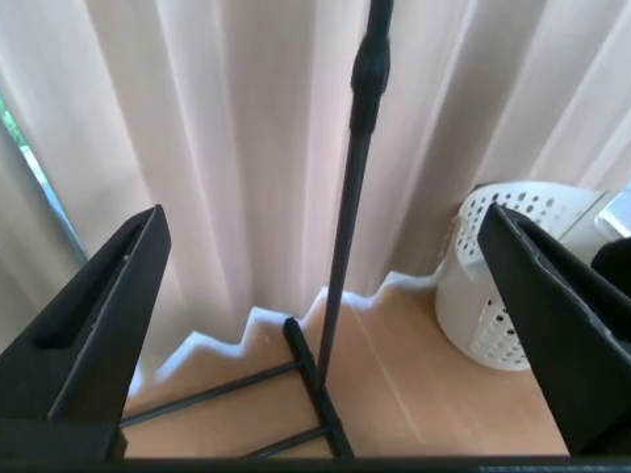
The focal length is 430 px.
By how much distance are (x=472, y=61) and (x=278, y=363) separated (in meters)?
0.797

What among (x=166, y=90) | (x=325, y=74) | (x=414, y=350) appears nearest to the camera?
(x=166, y=90)

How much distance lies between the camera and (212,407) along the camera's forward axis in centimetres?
99.7

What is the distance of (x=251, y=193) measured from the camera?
81.4 cm

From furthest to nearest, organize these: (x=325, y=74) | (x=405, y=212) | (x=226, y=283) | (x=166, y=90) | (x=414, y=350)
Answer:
1. (x=414, y=350)
2. (x=405, y=212)
3. (x=226, y=283)
4. (x=325, y=74)
5. (x=166, y=90)

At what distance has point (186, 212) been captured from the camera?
0.707 m

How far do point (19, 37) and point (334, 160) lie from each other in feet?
1.596

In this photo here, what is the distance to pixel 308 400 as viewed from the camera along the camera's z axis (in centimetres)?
102.4

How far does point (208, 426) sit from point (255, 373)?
0.163 metres

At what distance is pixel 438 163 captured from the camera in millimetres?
941

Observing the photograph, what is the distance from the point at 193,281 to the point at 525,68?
739 millimetres

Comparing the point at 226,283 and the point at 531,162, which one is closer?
the point at 226,283

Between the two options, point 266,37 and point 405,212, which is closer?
point 266,37

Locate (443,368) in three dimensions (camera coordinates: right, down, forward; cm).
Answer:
(32.5, 33.7, 110.9)

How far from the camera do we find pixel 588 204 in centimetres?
107.2

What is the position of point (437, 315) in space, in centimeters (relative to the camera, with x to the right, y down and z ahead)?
(32.9, 21.6, 118.6)

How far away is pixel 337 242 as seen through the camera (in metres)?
0.594

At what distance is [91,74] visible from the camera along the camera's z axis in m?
0.529

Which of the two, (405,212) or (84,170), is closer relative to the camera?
(84,170)

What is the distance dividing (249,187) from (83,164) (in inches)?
11.75

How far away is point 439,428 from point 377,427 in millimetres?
144

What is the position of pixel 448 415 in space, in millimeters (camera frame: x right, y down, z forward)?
(314, 424, 1026)

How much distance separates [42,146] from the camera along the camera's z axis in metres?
0.504
